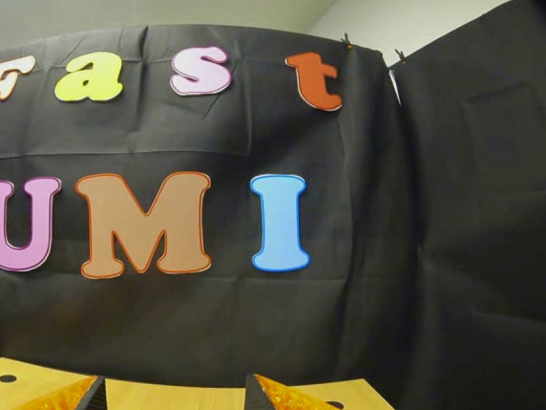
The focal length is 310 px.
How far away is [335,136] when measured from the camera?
94.4cm

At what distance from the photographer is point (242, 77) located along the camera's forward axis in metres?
0.90

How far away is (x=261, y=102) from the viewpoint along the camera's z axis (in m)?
0.89

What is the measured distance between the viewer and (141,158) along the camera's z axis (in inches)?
30.66

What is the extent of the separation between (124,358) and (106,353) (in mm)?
53

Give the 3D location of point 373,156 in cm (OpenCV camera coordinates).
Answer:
(31.9, -17.8, 94.0)

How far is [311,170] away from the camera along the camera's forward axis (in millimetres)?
896

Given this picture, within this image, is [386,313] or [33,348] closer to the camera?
[33,348]

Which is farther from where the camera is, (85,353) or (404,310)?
(404,310)

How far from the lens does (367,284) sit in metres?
0.87

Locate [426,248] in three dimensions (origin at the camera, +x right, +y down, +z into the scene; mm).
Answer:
(502, 120, 922)

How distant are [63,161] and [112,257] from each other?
1.116 feet

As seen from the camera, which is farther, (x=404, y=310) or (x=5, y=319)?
(x=404, y=310)

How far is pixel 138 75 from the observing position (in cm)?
84.0

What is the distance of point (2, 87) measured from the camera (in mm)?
708

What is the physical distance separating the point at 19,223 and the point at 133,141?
41.3cm

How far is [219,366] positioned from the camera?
723 mm

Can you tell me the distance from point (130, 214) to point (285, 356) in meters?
0.60

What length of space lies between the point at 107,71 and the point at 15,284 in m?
0.79

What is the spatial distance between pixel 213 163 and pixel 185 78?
32.8 centimetres

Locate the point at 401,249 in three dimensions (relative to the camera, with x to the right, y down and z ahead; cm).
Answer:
(40.7, 13.0, 91.9)
